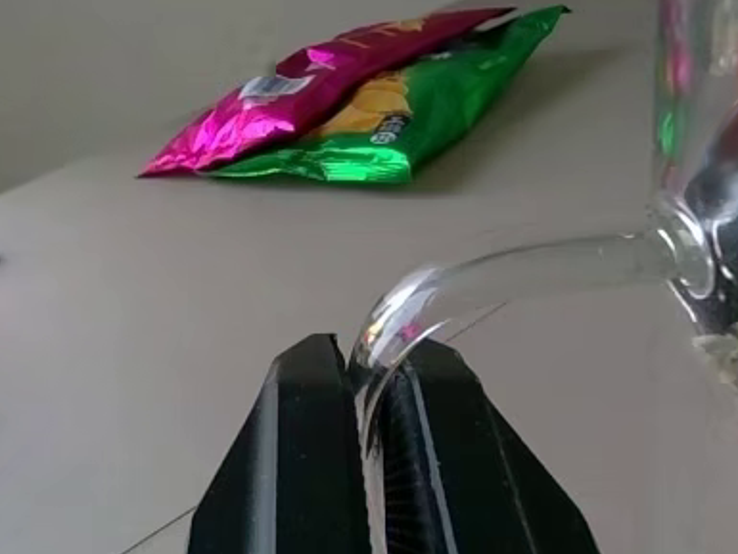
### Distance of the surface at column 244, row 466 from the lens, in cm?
6.9 cm.

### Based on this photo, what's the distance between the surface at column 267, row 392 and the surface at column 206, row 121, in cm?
39.2 cm.

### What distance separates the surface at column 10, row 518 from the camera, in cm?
21.6 cm.

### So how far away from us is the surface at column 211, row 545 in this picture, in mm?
62 mm.

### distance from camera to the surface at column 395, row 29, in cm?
45.1 cm.

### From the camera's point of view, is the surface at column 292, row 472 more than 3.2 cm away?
Yes.

